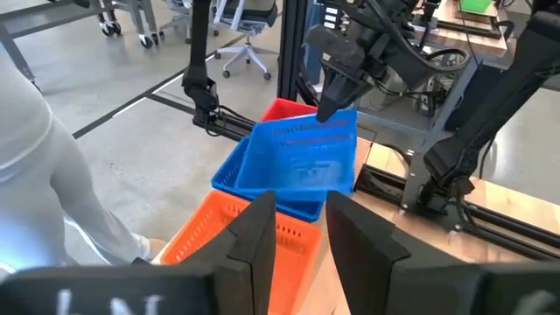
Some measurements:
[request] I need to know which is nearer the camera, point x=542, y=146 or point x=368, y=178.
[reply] Point x=368, y=178, by the look of it.
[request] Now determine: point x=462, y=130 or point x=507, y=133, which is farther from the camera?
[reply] Farther: point x=507, y=133
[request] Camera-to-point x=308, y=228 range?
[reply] About 12.9 inches from the camera.
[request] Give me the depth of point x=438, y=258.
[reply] Approximately 2.2 inches.
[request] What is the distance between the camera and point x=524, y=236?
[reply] Its depth is about 22.4 inches.
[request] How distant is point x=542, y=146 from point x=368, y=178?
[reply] ~86.4 inches
